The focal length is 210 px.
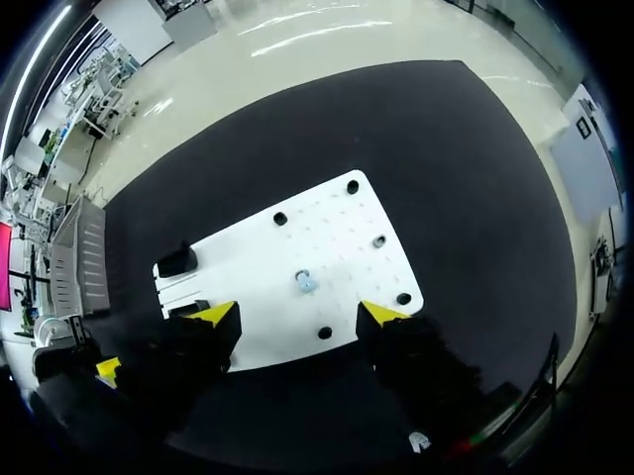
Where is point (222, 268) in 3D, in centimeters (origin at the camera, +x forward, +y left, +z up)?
(21.6, 9.1, -4.1)

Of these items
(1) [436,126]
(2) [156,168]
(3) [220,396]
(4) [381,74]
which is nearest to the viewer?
(3) [220,396]

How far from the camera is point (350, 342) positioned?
0.181 metres

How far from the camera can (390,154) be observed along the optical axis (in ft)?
0.719

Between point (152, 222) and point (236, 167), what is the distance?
0.532 feet

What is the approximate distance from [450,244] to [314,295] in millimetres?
154

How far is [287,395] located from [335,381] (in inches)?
2.19

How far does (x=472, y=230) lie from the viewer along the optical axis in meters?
0.184

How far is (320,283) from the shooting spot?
0.642ft

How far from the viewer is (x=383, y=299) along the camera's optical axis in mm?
182

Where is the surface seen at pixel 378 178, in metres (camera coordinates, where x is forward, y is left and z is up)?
(0.215, -0.081, 0.058)

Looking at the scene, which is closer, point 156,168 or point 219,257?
point 219,257

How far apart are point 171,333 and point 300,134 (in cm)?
24.9

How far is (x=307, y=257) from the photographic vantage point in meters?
0.204

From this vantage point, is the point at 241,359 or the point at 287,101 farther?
the point at 287,101

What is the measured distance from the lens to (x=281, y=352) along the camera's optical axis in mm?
186

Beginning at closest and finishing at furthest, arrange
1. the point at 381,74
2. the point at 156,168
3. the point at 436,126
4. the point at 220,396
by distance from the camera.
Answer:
1. the point at 220,396
2. the point at 436,126
3. the point at 381,74
4. the point at 156,168

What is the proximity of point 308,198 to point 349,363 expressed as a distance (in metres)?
0.177

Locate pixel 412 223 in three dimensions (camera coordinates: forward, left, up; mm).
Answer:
(198, -112, 8)

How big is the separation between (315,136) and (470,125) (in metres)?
0.241

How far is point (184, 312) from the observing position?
0.189m

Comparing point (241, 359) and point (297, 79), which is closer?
point (241, 359)

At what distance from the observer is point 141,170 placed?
0.294 meters
